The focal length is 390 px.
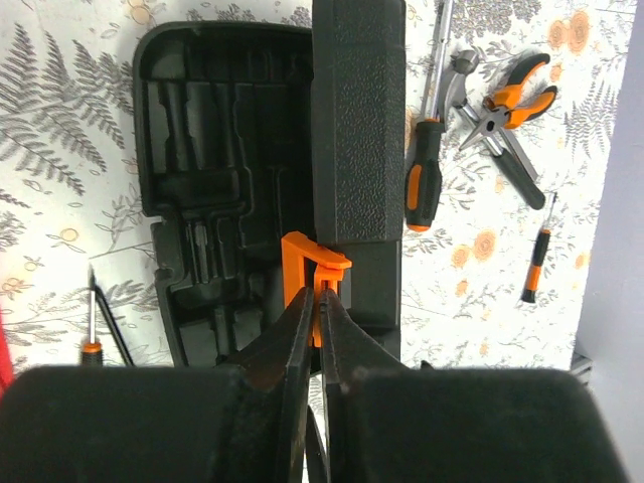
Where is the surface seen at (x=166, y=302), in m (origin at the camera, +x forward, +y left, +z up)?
(0.253, 0.103, -0.036)

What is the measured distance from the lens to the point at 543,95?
41.0 cm

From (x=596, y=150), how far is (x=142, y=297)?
571 millimetres

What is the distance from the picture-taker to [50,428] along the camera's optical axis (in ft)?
0.100

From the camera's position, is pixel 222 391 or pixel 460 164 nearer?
pixel 222 391

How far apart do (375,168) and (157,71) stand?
0.526 feet

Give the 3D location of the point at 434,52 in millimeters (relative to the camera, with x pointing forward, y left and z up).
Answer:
(345, -98, 172)

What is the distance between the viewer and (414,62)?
33.5 centimetres

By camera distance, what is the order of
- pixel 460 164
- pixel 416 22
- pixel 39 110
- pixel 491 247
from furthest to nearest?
pixel 491 247, pixel 460 164, pixel 416 22, pixel 39 110

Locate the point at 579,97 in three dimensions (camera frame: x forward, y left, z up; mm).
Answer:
(470, -310, 182)

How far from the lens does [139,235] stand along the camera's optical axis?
25.8cm

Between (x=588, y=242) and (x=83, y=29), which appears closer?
(x=83, y=29)

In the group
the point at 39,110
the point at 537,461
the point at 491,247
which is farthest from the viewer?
the point at 491,247

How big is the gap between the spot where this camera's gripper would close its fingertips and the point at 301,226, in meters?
0.137

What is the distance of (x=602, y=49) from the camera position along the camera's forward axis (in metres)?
0.471

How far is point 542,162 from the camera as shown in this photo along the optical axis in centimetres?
46.2

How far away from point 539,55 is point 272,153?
31.7 cm

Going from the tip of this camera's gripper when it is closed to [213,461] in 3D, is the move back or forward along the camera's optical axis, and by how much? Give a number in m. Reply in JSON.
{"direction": "back", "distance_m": 0.113}

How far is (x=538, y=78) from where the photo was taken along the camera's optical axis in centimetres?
42.4

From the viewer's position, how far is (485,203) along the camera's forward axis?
42.6cm

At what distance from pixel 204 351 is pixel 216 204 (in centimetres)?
10.4

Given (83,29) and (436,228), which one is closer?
(83,29)

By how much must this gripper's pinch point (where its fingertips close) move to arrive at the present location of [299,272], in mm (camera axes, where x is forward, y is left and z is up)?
(12, 6, 8)

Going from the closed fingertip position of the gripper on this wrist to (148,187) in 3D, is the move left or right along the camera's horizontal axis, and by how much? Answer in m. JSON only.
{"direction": "left", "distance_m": 0.102}

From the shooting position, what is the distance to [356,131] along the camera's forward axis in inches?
5.73

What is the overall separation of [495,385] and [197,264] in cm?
24.4

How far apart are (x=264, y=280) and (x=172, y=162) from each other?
0.099 metres
